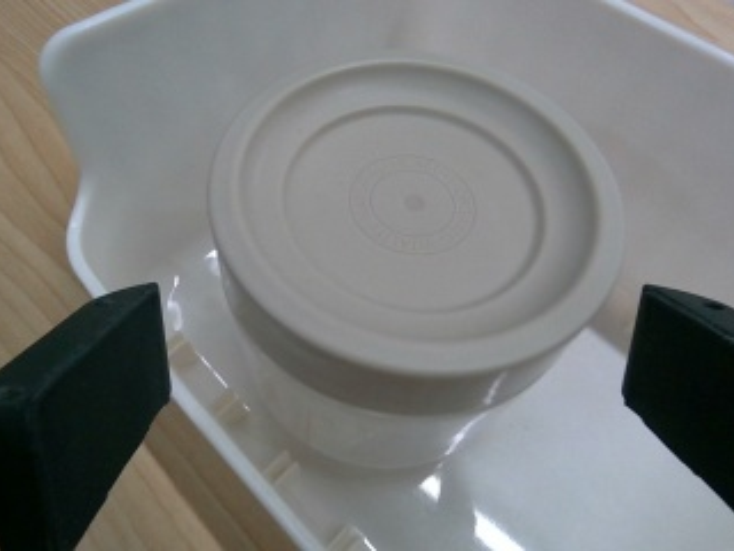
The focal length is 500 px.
In this photo, does the spot at (696, 189) lie less than 0.3 meters from the point the shot was taken from? Return a boolean.
Answer:
true
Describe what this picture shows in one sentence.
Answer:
A gripper with two dark fingers is positioned around a round container with a greyish lid, which sits in a glossy white plastic bin on a wood-grain surface.
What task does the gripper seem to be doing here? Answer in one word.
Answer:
Grasping
Order the spot at (602, 386) and the spot at (569, 210) by distance to the camera: which is closest? Tell me briefly.
Answer:
The closer one is the spot at (569, 210).
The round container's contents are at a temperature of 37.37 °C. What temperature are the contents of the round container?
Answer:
37.37 °C
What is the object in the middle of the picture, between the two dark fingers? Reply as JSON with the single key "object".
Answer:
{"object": "round container with a lid"}
